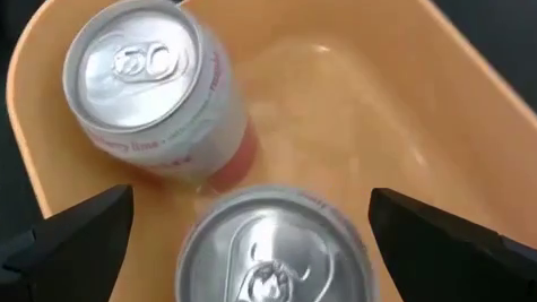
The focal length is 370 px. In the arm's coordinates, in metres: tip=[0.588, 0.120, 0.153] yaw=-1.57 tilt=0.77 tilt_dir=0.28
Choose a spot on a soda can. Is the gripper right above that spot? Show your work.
Soda can: at (276, 284)
Spot straight below the gripper: (256, 208)
Gap right in the picture ~ 0.004 m
Gap up in the picture ~ -0.022 m
Picture right, in the arm's axes = (cos(yaw), sin(yaw)) = (cos(-1.57), sin(-1.57)) = (0.001, -1.000)
Picture up, in the arm's axes = (-sin(yaw), cos(yaw)) = (1.000, 0.001)
Move = gap right * picture right + gap up * picture up = 0.004 * (0.001, -1.000) + (-0.022) * (1.000, 0.001) = (-0.022, -0.004) m
Target = tip + move = (0.588, 0.120) + (-0.022, -0.004) = (0.566, 0.116) m
Length of the move = sqrt((-0.022)**2 + (-0.004)**2) = 0.022 m
Lined up (within 0.02 m)? 0.022 >= 0.02, so no
